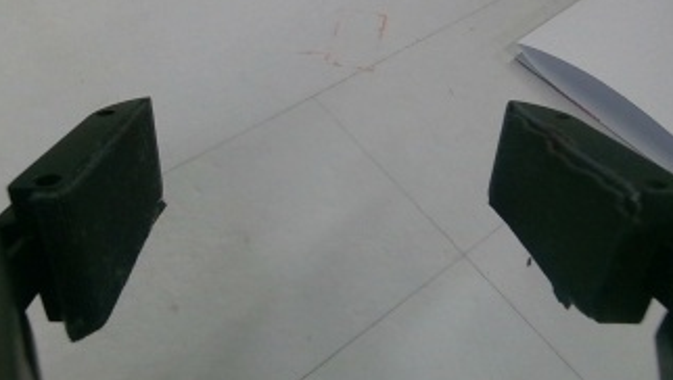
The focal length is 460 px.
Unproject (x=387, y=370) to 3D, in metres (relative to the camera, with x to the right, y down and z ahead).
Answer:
(0.016, 0.057, 0.147)

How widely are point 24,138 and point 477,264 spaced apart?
0.187 metres

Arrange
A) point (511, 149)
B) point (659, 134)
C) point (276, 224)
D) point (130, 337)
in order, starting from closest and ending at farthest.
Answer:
point (511, 149), point (130, 337), point (276, 224), point (659, 134)

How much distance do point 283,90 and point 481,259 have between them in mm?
109

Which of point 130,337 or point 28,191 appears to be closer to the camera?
point 28,191

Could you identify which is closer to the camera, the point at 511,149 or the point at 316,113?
the point at 511,149

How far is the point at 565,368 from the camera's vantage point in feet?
0.502

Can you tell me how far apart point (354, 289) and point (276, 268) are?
0.028m

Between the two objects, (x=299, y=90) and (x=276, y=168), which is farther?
(x=299, y=90)

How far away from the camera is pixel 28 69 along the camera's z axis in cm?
19.6

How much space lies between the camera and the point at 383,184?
0.182 m

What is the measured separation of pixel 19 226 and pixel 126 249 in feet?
0.069

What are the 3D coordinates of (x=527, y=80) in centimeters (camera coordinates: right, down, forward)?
(8.9, -5.2, 21.8)

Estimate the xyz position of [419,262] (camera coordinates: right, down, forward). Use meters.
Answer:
(0.029, 0.026, 0.167)

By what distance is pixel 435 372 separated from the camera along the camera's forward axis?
0.148m

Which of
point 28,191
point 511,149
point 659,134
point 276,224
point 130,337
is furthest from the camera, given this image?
point 659,134

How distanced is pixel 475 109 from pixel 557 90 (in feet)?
0.139

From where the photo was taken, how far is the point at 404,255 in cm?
16.8

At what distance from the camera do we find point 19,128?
0.590 feet

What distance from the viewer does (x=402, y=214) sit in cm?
17.6

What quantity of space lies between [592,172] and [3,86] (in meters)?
0.227

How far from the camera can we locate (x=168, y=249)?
0.524ft

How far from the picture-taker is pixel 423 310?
6.23 inches
